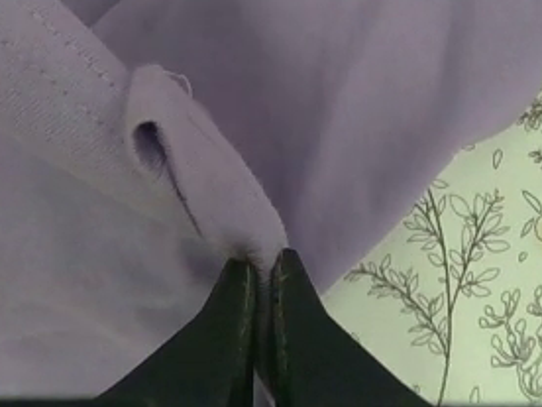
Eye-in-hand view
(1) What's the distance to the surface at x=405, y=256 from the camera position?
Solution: 23.4 centimeters.
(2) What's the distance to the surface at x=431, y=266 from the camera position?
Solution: 23.6 centimeters.
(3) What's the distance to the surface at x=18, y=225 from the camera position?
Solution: 16.1 centimeters.
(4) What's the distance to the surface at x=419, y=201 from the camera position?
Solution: 23.2 centimeters.
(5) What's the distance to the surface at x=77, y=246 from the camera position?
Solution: 15.9 centimeters.
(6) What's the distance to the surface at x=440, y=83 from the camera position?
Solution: 22.2 centimeters.
